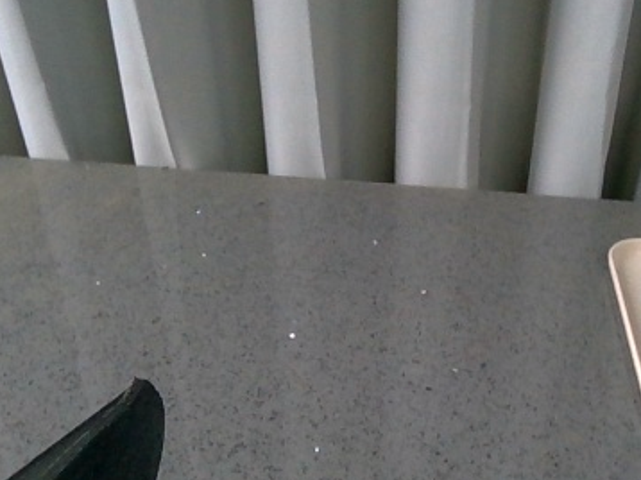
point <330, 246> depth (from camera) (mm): 602
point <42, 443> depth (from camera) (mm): 421
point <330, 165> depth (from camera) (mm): 713
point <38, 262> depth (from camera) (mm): 597
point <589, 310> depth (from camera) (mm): 511
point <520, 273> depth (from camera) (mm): 557
